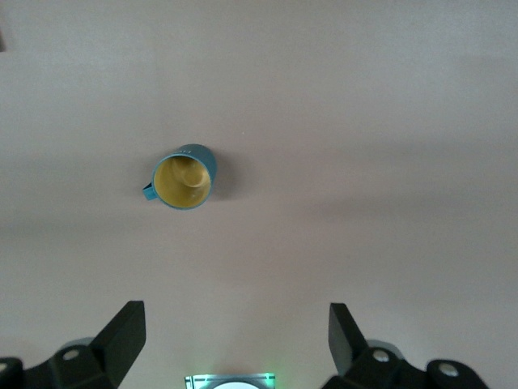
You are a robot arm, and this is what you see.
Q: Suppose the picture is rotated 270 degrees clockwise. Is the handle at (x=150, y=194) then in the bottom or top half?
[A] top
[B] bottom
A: B
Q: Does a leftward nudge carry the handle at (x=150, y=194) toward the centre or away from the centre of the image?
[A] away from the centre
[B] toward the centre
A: A
